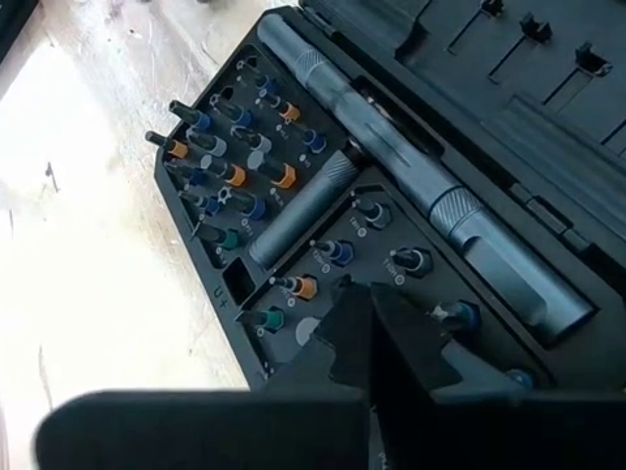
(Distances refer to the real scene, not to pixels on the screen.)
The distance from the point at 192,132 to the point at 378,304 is 10.6 cm.
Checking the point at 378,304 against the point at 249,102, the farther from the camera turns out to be the point at 249,102.
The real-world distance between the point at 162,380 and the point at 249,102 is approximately 11.3 cm.
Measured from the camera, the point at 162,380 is 17.0 cm away.
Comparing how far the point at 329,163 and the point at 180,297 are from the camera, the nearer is the point at 329,163.
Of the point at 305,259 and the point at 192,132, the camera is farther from the point at 192,132.
